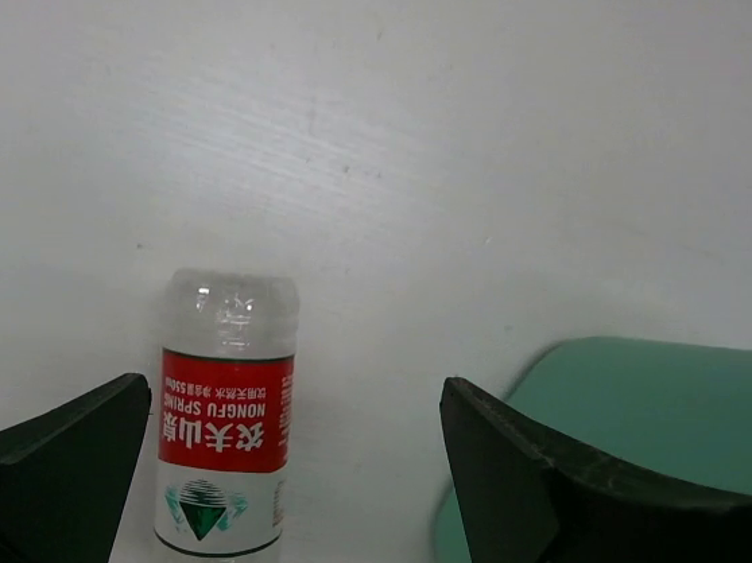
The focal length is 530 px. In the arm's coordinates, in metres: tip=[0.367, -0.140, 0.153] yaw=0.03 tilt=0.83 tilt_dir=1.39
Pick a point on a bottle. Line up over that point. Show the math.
Bottle: at (229, 346)
Where the gripper would land: (259, 352)
Offset right in the picture ~ -0.012 m
Offset up in the picture ~ 0.002 m
Picture right, in the arm's axes = (cos(yaw), sin(yaw)) = (cos(0.03), sin(0.03)) = (1.000, 0.030)
Picture up, in the arm's axes = (-sin(yaw), cos(yaw)) = (-0.030, 1.000)
Move = offset right * picture right + offset up * picture up = -0.012 * (1.000, 0.030) + 0.002 * (-0.030, 1.000) = (-0.012, 0.002) m
Target = tip + move = (0.367, -0.140) + (-0.012, 0.002) = (0.355, -0.138) m
Length of the move = sqrt((-0.012)**2 + 0.002**2) = 0.012 m
Lined up already (within 0.02 m)? 0.012 < 0.02, so yes
